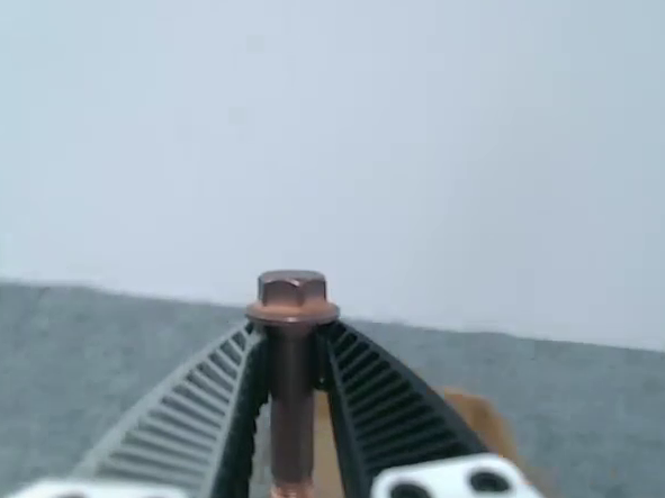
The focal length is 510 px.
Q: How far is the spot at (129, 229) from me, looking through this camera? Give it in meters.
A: 0.520 meters.
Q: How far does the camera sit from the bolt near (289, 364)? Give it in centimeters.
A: 11.7 centimeters.
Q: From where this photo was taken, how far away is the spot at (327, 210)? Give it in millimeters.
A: 538 millimeters.
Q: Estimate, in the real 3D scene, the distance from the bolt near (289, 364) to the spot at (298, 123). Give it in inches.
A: 15.9 inches.
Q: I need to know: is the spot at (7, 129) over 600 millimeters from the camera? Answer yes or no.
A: No.
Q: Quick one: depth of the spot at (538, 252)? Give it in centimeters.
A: 58.4 centimeters.
